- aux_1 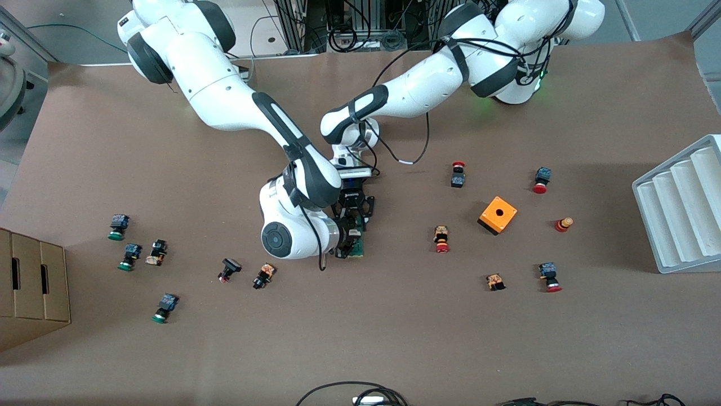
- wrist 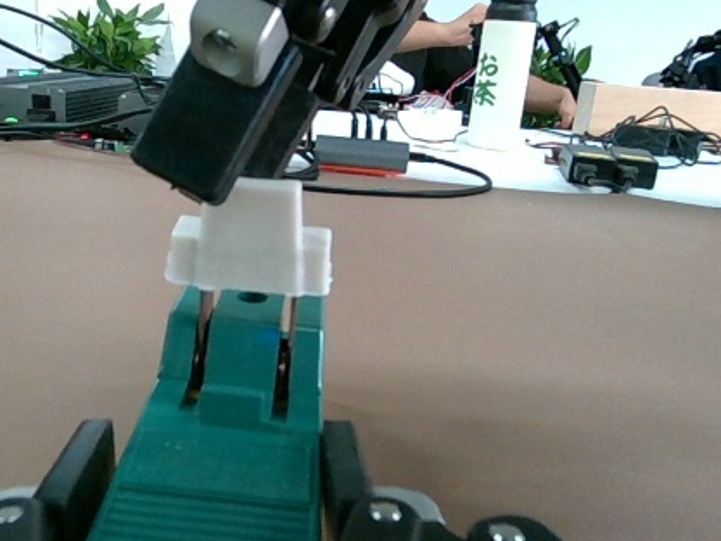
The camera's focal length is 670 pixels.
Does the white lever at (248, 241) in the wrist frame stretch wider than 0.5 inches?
Yes.
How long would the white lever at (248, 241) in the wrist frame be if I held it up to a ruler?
1.7 inches.
